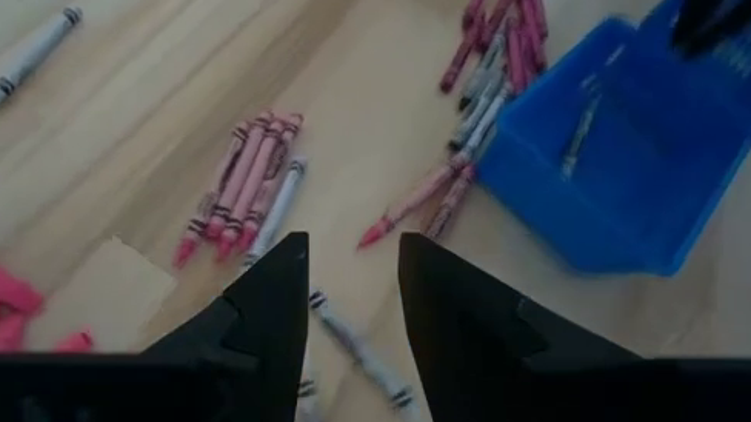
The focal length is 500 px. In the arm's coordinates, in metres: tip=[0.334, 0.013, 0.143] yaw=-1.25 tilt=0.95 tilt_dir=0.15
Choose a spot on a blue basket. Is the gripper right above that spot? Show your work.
Blue basket: pixel (650, 188)
Where the gripper would land: (263, 383)
Error right in the picture ~ 0.253 m
Error up in the picture ~ 0.128 m
Picture right, in the arm's axes = (cos(yaw), sin(yaw)) = (cos(-1.25), sin(-1.25)) = (0.315, -0.949)
Picture up, in the arm's axes = (-sin(yaw), cos(yaw)) = (0.949, 0.315)
Move = error right * picture right + error up * picture up = 0.253 * (0.315, -0.949) + 0.128 * (0.949, 0.315) = (0.201, -0.200) m
New position = tip + move = (0.334, 0.013) + (0.201, -0.200) = (0.535, -0.187) m
Length of the move = sqrt(0.201**2 + (-0.200)**2) = 0.284 m
Lined up (within 0.02 m)? 0.284 >= 0.02, so no
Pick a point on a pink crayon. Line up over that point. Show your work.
Pink crayon: pixel (239, 176)
Where the gripper would land: (263, 383)
Error right in the picture ~ -0.021 m
Error up in the picture ~ 0.102 m
Picture right, in the arm's axes = (cos(yaw), sin(yaw)) = (cos(-1.25), sin(-1.25)) = (0.315, -0.949)
Picture up, in the arm's axes = (-sin(yaw), cos(yaw)) = (0.949, 0.315)
Move = error right * picture right + error up * picture up = -0.021 * (0.315, -0.949) + 0.102 * (0.949, 0.315) = (0.090, 0.052) m
New position = tip + move = (0.334, 0.013) + (0.090, 0.052) = (0.424, 0.065) m
Length of the move = sqrt(0.090**2 + 0.052**2) = 0.104 m
Lined up before moving (within 0.02 m)? 0.104 >= 0.02, so no
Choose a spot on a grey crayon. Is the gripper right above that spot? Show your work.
Grey crayon: pixel (6, 83)
Where the gripper would land: (263, 383)
Error right in the picture ~ -0.151 m
Error up in the picture ~ 0.143 m
Picture right, in the arm's axes = (cos(yaw), sin(yaw)) = (cos(-1.25), sin(-1.25)) = (0.315, -0.949)
Picture up, in the arm's axes = (-sin(yaw), cos(yaw)) = (0.949, 0.315)
Move = error right * picture right + error up * picture up = -0.151 * (0.315, -0.949) + 0.143 * (0.949, 0.315) = (0.088, 0.188) m
New position = tip + move = (0.334, 0.013) + (0.088, 0.188) = (0.422, 0.201) m
Length of the move = sqrt(0.088**2 + 0.188**2) = 0.208 m
Lined up (within 0.02 m)? 0.208 >= 0.02, so no
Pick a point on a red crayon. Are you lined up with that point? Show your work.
Red crayon: pixel (294, 120)
Where the gripper would land: (263, 383)
Error right in the picture ~ 0.009 m
Error up in the picture ~ 0.144 m
Picture right, in the arm's axes = (cos(yaw), sin(yaw)) = (cos(-1.25), sin(-1.25)) = (0.315, -0.949)
Picture up, in the arm's axes = (-sin(yaw), cos(yaw)) = (0.949, 0.315)
Move = error right * picture right + error up * picture up = 0.009 * (0.315, -0.949) + 0.144 * (0.949, 0.315) = (0.139, 0.037) m
New position = tip + move = (0.334, 0.013) + (0.139, 0.037) = (0.473, 0.050) m
Length of the move = sqrt(0.139**2 + 0.037**2) = 0.144 m
Lined up (within 0.02 m)? 0.144 >= 0.02, so no
